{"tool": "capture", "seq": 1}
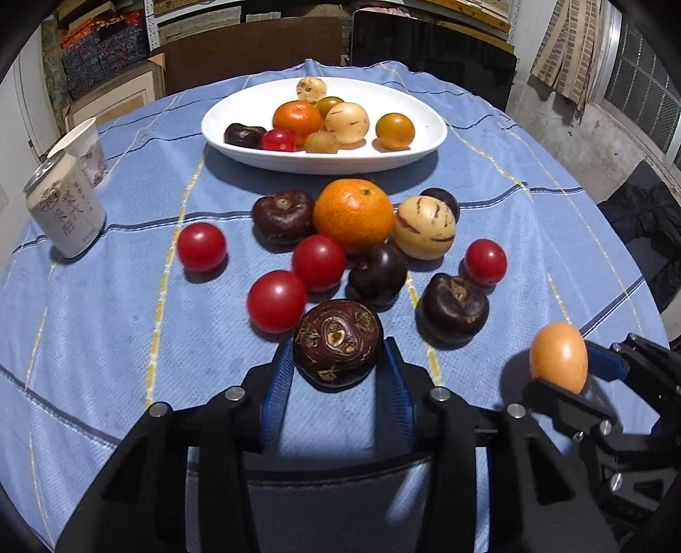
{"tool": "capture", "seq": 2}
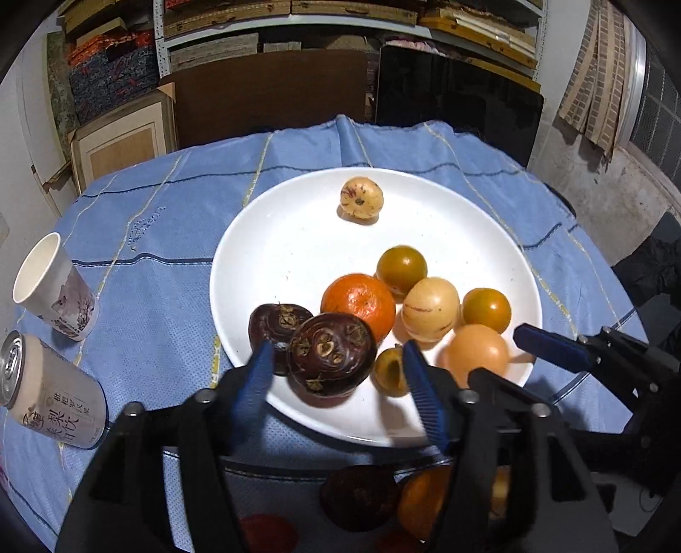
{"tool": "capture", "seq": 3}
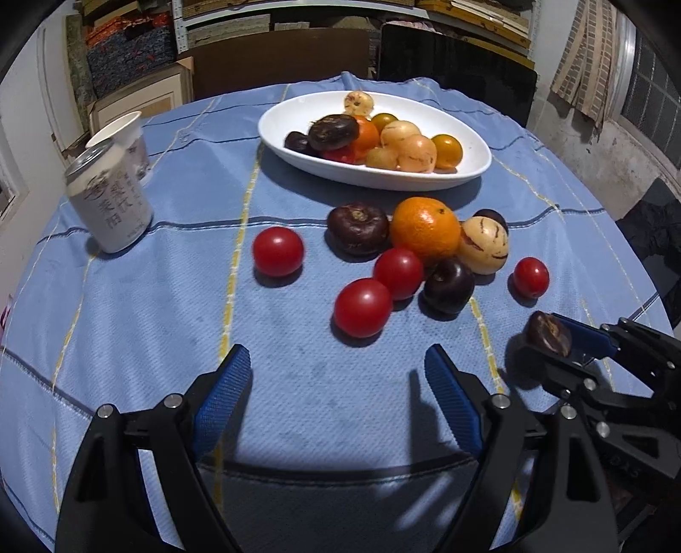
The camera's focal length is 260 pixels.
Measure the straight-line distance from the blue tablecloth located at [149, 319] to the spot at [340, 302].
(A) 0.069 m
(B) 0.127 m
B
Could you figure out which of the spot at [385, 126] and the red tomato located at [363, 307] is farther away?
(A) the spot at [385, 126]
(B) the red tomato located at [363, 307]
A
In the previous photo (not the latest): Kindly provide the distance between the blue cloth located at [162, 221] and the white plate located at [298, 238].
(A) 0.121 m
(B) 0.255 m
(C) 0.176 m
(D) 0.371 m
C
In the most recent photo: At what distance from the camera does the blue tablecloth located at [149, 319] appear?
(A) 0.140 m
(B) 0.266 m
A
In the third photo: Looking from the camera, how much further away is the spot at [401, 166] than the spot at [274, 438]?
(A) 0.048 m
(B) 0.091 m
B
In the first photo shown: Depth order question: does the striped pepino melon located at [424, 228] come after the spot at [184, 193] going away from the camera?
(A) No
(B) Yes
A
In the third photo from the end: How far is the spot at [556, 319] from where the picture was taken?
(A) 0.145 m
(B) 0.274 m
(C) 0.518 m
A
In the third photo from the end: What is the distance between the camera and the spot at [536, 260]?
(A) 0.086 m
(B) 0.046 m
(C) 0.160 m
C
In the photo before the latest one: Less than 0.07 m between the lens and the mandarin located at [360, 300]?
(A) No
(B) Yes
A
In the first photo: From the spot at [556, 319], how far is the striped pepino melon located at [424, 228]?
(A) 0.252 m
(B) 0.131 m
B
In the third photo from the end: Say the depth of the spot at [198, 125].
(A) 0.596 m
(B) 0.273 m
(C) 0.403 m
B
